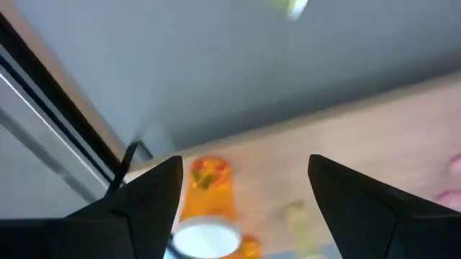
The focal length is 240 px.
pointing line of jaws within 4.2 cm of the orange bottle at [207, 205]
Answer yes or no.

no

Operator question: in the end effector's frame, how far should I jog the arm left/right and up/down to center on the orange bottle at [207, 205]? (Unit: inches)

It's 1.1 in left and 2.3 in down in the gripper's frame.

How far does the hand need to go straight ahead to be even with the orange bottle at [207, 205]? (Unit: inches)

Around 1.8 in to go.

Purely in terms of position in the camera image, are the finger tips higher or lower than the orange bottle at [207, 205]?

In the camera image, the finger tips appear higher than the orange bottle at [207, 205].

